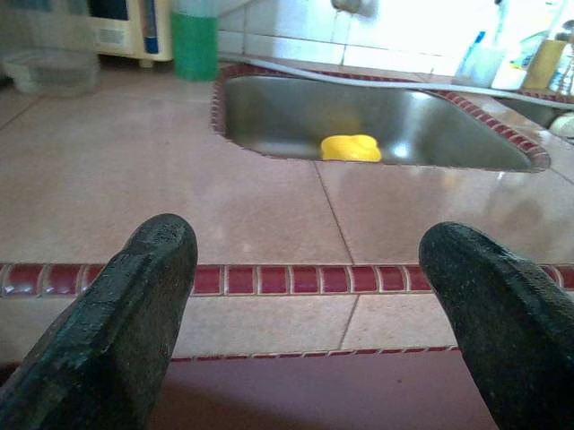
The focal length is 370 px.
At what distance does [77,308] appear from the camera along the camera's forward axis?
0.061 m

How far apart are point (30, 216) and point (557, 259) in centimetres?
37.9

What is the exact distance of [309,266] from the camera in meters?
0.232

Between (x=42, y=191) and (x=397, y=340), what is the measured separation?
0.282 metres

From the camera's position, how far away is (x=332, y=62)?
0.693 meters

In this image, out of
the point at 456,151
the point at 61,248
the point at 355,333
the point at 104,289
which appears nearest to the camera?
the point at 104,289

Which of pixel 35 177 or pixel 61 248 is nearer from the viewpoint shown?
pixel 61 248

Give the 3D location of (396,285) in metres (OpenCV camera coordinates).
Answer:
(0.071, 0.045, 0.232)

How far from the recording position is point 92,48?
1.366 ft

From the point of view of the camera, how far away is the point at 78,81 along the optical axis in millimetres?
403

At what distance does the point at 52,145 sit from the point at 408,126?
0.578 meters

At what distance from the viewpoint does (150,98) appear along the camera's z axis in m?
0.431

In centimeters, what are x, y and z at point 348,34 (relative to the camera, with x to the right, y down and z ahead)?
(11.4, -33.9, 66.9)

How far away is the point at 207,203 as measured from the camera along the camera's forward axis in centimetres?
27.2

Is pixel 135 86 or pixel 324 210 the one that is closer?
pixel 324 210

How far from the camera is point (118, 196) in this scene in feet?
0.873

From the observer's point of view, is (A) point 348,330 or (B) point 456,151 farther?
(B) point 456,151

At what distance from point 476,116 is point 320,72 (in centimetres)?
26.8

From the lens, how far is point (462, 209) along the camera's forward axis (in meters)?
0.311

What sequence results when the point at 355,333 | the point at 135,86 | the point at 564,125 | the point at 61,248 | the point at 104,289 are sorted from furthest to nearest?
1. the point at 564,125
2. the point at 135,86
3. the point at 355,333
4. the point at 61,248
5. the point at 104,289

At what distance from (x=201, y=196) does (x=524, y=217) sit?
277 mm

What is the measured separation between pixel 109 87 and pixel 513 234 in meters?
0.462

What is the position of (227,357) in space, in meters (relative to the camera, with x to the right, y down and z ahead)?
(-0.042, 0.100, 0.253)
